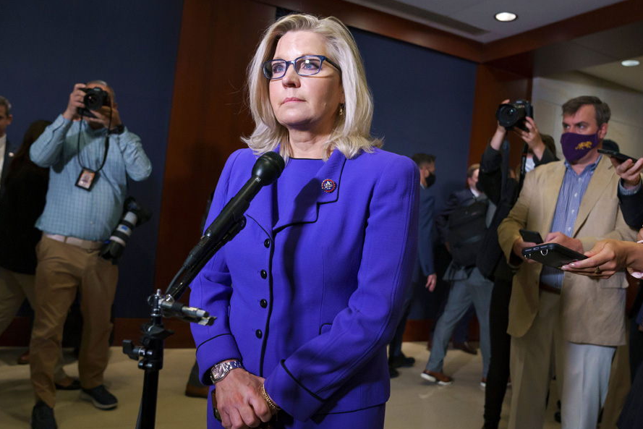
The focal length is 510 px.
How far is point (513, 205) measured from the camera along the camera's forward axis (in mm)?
2636

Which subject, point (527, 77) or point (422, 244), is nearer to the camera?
point (422, 244)

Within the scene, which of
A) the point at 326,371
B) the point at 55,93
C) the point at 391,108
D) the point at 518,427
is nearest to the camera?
the point at 326,371

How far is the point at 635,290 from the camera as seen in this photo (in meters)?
3.10

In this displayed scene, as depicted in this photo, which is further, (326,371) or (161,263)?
(161,263)

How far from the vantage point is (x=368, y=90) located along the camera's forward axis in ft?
4.10

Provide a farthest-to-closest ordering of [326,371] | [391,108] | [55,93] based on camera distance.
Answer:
[391,108], [55,93], [326,371]

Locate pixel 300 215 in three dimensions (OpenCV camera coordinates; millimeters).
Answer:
(-45, 2, 1105)

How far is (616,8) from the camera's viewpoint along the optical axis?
4809mm

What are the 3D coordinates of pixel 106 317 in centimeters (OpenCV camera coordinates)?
(-130, 62, 307)

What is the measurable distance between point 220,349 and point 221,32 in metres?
3.98

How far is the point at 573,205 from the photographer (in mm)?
2350

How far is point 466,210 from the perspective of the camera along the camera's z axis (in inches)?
168

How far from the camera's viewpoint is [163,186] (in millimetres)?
4432

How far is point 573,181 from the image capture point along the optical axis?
2.40 m

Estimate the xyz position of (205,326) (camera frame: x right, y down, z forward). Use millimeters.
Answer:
(-265, 255, 1162)

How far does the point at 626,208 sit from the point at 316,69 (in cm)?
159

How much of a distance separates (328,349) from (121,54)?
4026mm

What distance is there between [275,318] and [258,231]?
0.63ft

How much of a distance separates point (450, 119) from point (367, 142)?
503cm

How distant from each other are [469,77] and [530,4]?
4.01 feet

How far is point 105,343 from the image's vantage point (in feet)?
10.2
